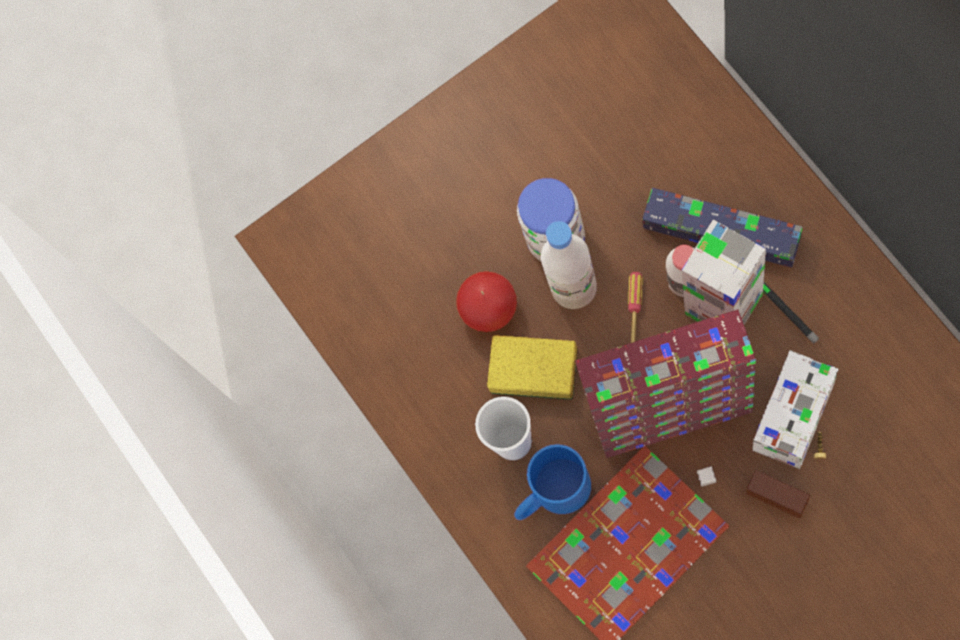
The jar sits 2.31 metres from the camera.
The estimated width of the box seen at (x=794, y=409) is 0.06 metres.
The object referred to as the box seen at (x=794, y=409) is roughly 0.13 metres long.
